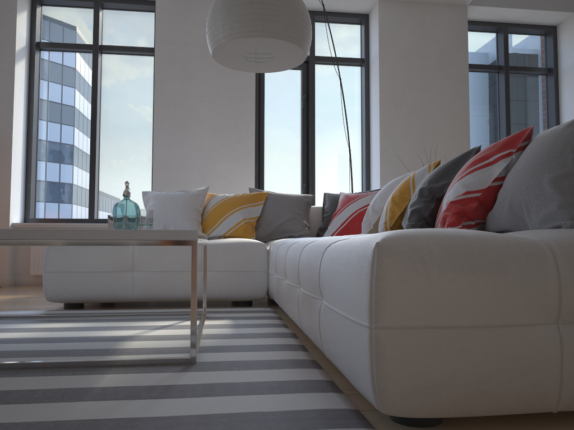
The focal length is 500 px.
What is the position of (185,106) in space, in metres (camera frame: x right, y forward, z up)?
(-1.01, 4.94, 1.08)

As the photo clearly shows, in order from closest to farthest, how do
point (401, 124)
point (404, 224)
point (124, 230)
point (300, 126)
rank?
point (124, 230)
point (404, 224)
point (401, 124)
point (300, 126)

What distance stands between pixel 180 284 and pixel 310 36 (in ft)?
5.39

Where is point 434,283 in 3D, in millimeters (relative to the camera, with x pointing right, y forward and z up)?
(298, 1004, -138)

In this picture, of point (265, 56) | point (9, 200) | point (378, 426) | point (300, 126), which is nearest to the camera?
point (378, 426)

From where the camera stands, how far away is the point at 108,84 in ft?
17.4

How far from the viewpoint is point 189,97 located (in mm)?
4955

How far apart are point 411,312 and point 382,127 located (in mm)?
4409

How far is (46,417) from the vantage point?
3.63 feet

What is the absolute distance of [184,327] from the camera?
2.29 m

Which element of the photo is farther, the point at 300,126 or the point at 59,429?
the point at 300,126

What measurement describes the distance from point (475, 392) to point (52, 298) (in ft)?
8.66

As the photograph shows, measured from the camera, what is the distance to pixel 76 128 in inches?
207

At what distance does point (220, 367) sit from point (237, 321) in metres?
0.91

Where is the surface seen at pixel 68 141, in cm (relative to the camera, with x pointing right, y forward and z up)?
(-230, 523, 77)

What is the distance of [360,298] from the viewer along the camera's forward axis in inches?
41.2

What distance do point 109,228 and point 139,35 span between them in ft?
12.6

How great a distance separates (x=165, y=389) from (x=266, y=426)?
39 cm

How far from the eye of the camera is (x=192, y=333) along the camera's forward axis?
1612mm

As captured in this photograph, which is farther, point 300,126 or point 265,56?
point 300,126

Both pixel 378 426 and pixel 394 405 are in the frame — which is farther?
pixel 378 426

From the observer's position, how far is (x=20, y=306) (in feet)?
10.4

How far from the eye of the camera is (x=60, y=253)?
2.96m
